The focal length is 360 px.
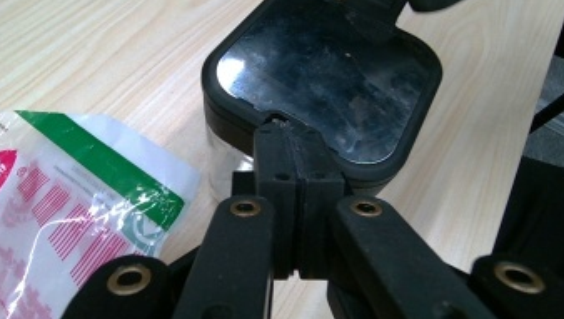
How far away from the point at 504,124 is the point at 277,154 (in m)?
0.223

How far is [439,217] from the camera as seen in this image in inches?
8.21

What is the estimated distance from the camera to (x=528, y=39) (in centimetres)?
30.1

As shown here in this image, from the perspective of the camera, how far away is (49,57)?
219 mm

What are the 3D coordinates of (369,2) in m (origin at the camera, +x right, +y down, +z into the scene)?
(0.035, -0.064, 0.148)

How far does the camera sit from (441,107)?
0.818ft

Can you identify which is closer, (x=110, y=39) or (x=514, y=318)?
(x=514, y=318)

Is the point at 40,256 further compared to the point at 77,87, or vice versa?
the point at 77,87

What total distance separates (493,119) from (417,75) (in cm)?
15.2

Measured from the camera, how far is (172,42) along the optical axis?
9.46 inches

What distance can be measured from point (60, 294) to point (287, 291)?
9.9 centimetres

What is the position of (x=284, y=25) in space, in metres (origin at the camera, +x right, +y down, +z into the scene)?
(0.001, -0.049, 0.134)

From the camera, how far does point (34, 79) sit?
209mm

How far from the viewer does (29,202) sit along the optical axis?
12.2 centimetres

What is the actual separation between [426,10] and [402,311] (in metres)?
0.122

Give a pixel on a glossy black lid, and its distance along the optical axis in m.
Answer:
[324,70], 0.126 m

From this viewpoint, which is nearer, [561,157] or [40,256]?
[40,256]

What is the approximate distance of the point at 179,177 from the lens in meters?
0.127
